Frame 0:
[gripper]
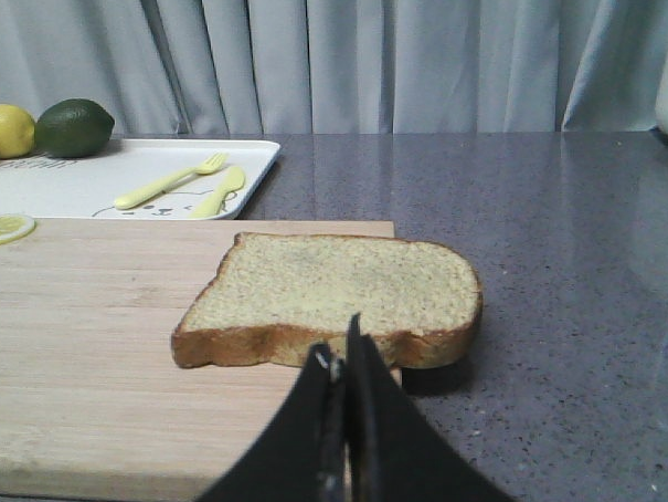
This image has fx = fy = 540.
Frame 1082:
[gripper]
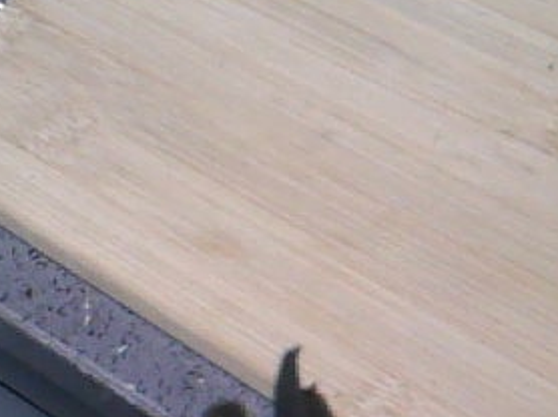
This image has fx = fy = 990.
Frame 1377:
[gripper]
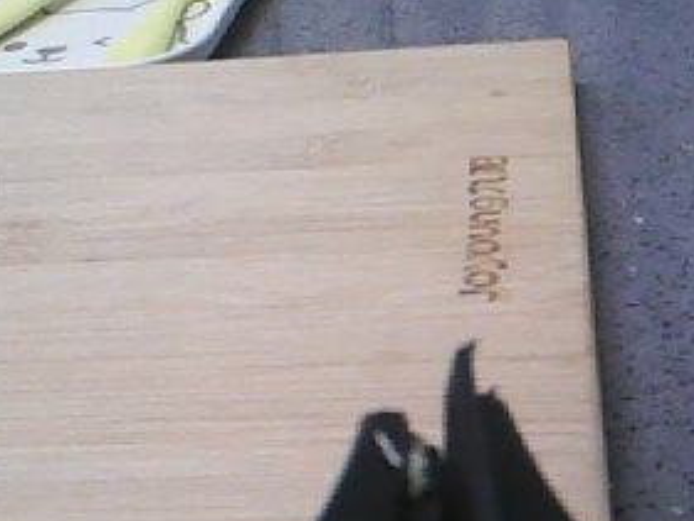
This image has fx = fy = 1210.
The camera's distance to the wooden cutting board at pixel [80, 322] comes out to 276 millimetres.
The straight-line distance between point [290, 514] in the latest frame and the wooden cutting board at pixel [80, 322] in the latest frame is 84 millimetres.
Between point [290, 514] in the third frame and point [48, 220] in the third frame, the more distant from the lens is point [48, 220] in the third frame.
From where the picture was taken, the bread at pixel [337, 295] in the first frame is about 270 millimetres away.
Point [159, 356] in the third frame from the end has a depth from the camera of 261 millimetres.
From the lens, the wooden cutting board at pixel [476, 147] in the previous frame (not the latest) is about 310 millimetres away.
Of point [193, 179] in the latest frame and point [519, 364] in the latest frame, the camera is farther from point [193, 179] in the latest frame.
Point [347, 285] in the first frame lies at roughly 279 millimetres from the camera.
